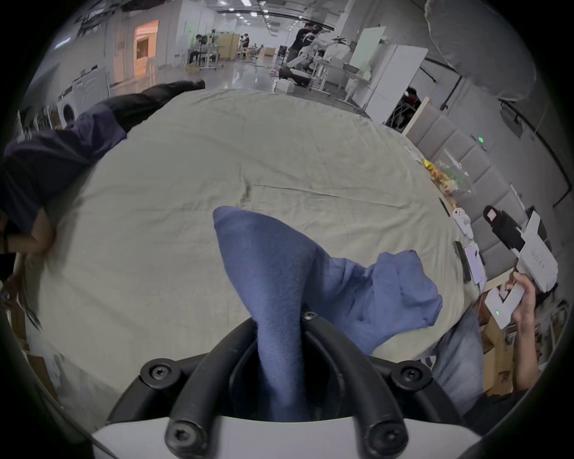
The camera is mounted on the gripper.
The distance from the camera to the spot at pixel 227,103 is 53 centimetres.
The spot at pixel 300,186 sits 35 centimetres from the camera.
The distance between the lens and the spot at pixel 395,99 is 177 centimetres.
